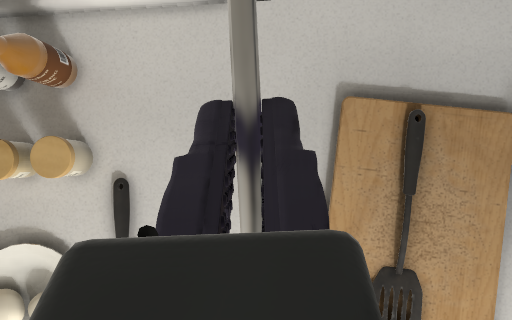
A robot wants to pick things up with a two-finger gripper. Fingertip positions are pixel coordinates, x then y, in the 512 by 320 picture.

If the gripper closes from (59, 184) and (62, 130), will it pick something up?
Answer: Yes

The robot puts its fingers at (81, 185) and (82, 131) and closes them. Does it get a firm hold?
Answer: No

